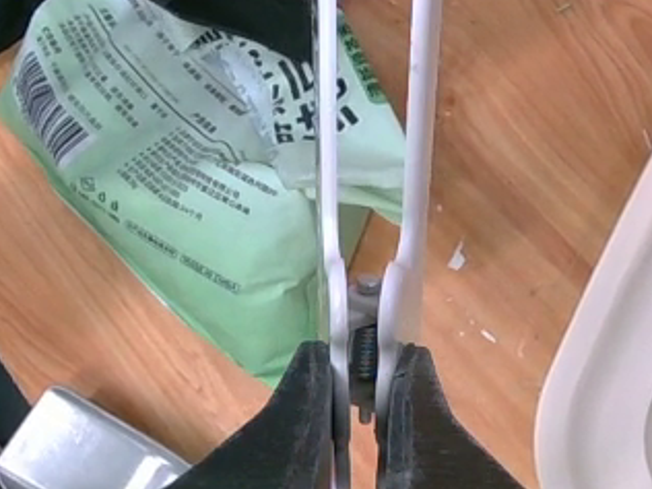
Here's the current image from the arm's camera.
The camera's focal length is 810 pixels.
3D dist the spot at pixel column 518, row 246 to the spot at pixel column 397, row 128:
9.7 cm.
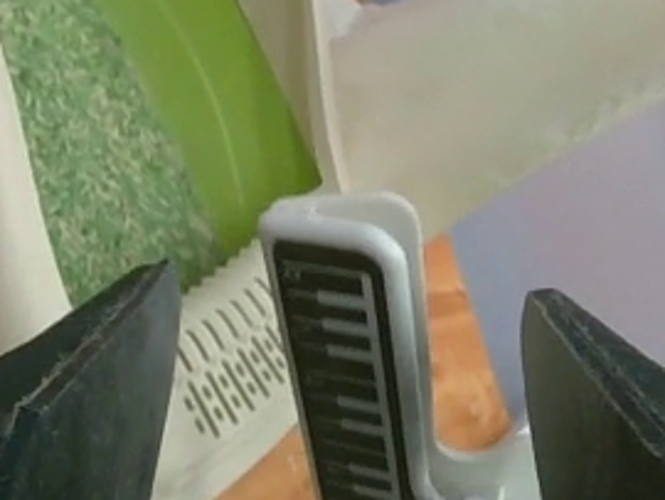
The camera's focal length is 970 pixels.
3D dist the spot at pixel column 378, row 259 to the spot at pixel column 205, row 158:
42.9 cm.
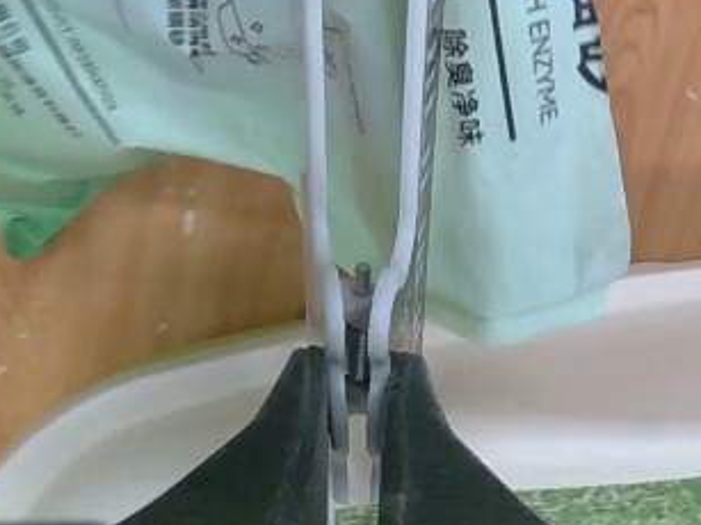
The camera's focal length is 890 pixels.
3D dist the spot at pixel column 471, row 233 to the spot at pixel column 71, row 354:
19.1 cm.
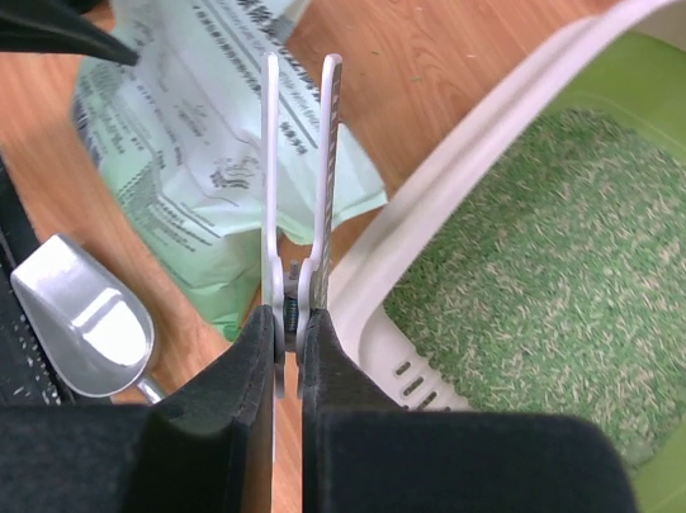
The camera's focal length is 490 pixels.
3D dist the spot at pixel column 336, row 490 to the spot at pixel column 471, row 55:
46.6 cm.
